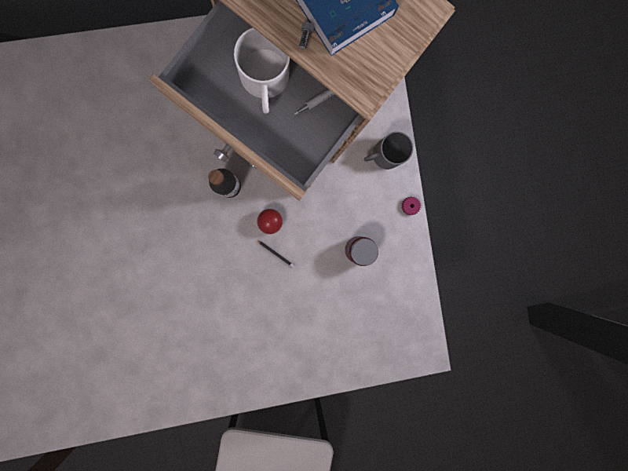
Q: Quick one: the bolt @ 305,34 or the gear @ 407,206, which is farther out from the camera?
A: The gear
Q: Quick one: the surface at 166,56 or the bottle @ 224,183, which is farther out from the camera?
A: The surface at 166,56
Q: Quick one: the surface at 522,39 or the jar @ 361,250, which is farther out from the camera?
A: The surface at 522,39
